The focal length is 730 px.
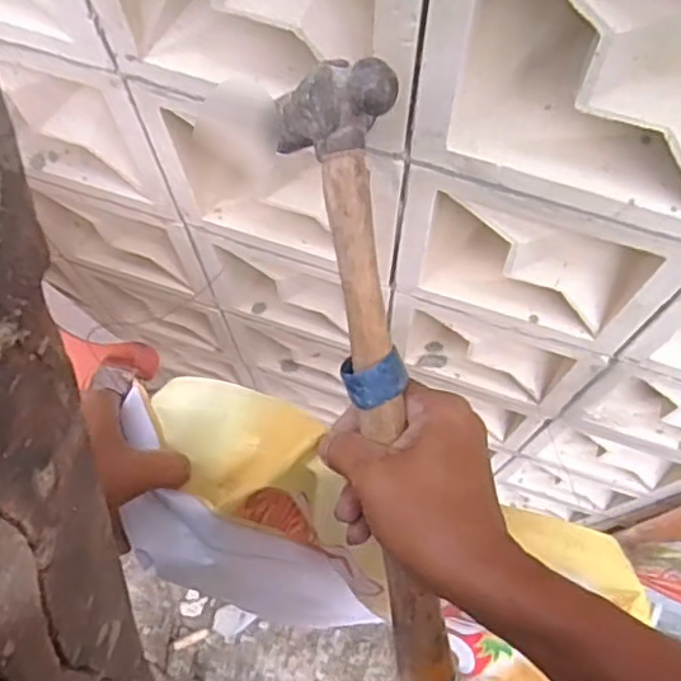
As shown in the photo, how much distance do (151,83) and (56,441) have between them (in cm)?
35.0

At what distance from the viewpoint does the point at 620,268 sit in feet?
1.791

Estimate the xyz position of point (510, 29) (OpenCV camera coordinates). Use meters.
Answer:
(0.091, -0.166, 0.393)

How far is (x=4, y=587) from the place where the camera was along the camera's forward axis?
7.77 inches

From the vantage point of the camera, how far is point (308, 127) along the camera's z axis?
37.7 cm

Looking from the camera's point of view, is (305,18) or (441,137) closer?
(305,18)

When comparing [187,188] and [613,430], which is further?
[613,430]

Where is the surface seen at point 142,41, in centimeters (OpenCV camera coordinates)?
(-12.3, -18.6, 45.9)

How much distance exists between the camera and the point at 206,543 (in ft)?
1.585

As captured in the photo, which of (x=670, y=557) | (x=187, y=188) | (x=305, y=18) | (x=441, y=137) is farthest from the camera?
(x=670, y=557)

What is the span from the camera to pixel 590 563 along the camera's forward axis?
0.531 m

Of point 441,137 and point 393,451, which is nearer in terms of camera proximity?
point 393,451

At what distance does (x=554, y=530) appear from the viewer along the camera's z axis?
50.9 cm

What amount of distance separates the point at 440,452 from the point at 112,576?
16.3 cm

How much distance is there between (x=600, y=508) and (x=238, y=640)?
1.400 meters

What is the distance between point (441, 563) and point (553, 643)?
0.201 ft

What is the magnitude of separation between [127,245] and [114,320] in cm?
28.1

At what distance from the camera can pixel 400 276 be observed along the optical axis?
628 millimetres

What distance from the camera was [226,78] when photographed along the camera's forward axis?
18.67 inches

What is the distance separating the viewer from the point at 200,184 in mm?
612

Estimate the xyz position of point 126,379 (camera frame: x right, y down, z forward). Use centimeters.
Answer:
(-14.6, 2.7, 50.2)

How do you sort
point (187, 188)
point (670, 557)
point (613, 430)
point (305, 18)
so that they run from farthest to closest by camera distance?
point (670, 557)
point (613, 430)
point (187, 188)
point (305, 18)

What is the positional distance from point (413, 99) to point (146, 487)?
277 mm
